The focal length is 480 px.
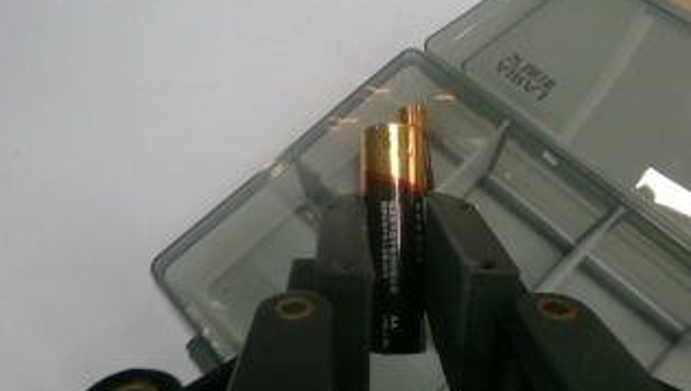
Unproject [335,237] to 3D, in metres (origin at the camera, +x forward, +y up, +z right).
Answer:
(0.088, -0.008, -0.002)

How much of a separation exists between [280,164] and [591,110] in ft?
0.458

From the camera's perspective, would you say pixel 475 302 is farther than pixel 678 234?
No

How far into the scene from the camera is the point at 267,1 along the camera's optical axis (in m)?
0.261

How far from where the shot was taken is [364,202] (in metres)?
0.109

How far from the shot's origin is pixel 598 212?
19.7 cm

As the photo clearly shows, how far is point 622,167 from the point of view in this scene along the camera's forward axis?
0.202 m

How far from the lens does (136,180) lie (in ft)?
0.728

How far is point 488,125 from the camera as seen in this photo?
21.6 cm

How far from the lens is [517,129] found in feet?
0.578

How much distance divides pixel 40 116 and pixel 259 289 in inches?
5.86

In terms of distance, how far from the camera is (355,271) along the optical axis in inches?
2.99

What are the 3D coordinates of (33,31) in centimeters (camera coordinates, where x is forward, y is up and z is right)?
(26.4, 9.0, -17.1)

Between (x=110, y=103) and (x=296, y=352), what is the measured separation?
221mm

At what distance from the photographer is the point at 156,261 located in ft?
0.524

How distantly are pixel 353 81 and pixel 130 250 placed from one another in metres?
0.130

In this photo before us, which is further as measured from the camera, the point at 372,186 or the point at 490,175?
the point at 490,175

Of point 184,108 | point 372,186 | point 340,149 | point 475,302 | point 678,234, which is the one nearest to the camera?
point 475,302

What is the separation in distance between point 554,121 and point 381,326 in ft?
0.490

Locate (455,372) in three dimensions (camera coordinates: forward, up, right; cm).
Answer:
(7.7, -2.9, 1.8)

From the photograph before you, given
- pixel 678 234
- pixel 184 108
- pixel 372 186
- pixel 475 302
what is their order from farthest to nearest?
pixel 184 108 > pixel 678 234 > pixel 372 186 > pixel 475 302

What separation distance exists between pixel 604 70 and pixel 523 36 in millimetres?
41

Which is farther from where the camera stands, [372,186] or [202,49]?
[202,49]
